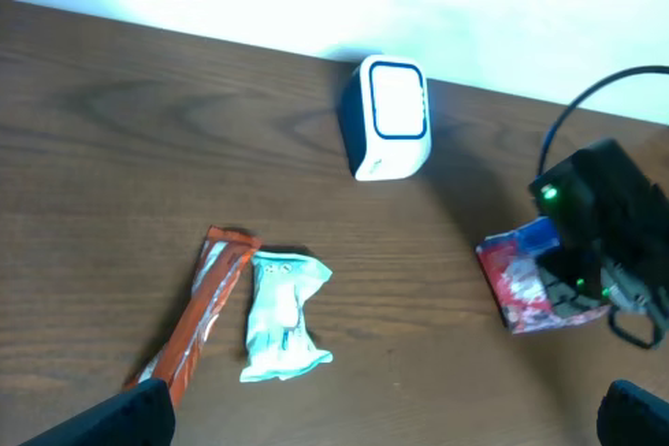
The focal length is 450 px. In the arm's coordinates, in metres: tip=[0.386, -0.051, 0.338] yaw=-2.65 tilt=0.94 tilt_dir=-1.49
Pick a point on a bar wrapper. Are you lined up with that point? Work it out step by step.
Bar wrapper: at (231, 246)
Where the gripper would land if lowered vertically: (186, 415)
Gap right in the image ~ 0.012 m
Gap up in the image ~ 0.149 m
Image right, in the arm's axes = (cos(yaw), sin(yaw)) = (cos(-2.65), sin(-2.65)) = (-0.882, -0.472)
Image up, in the arm's axes = (-sin(yaw), cos(yaw)) = (0.472, -0.882)
Move = gap right * image right + gap up * image up = 0.012 * (-0.882, -0.472) + 0.149 * (0.472, -0.882) = (0.060, -0.137) m
Target = tip + move = (0.386, -0.051) + (0.060, -0.137) = (0.446, -0.188) m
Length of the move = sqrt(0.060**2 + (-0.137)**2) = 0.150 m
Lined up (within 0.02 m)? 0.150 >= 0.02, so no
